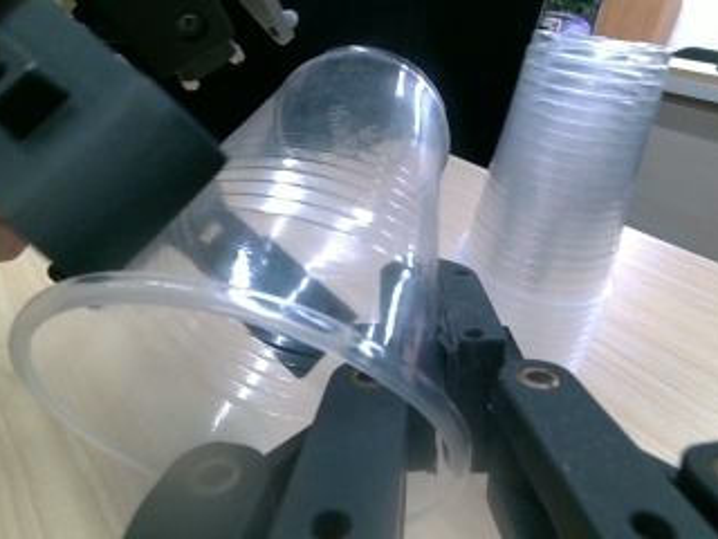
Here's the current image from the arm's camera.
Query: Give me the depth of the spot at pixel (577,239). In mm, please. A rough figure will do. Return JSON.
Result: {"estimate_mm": 186}
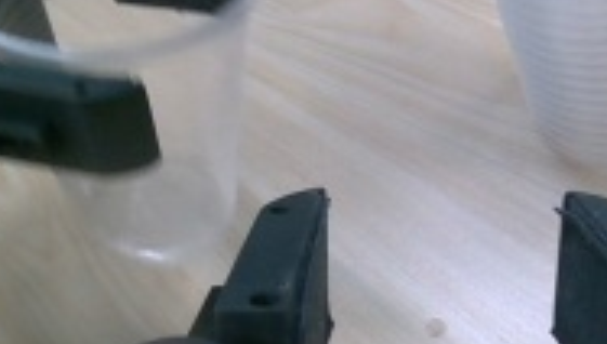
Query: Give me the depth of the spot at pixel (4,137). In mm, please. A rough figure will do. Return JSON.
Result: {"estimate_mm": 158}
